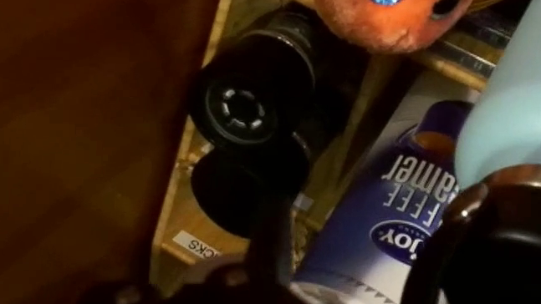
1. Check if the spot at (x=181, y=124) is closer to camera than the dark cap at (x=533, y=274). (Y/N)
N
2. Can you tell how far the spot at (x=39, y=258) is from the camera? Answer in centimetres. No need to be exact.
That's 35 cm.
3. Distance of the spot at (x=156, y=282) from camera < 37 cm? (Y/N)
N
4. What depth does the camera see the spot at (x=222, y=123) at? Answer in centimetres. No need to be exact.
Its depth is about 34 cm.
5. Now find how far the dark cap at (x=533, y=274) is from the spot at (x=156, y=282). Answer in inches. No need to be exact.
roughly 16 in
